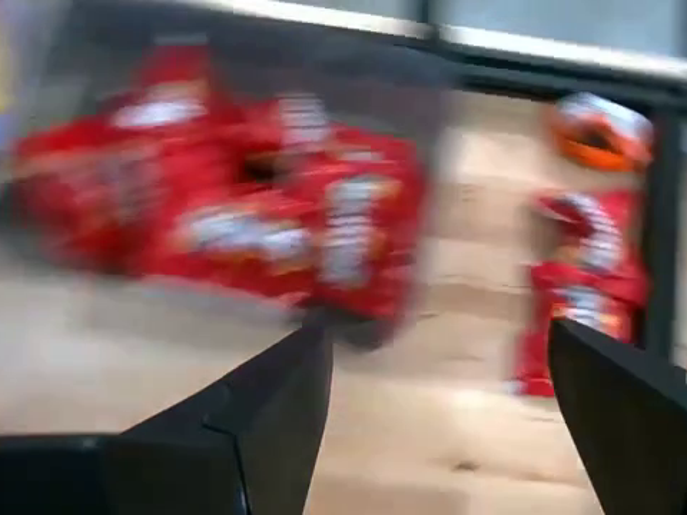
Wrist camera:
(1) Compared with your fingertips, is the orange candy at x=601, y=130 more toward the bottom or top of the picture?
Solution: Top.
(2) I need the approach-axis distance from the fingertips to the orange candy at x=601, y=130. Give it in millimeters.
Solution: 189 millimeters.
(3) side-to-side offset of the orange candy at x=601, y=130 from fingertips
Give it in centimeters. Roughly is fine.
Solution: 11 centimeters right.
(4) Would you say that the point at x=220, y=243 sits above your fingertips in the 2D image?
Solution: Yes.
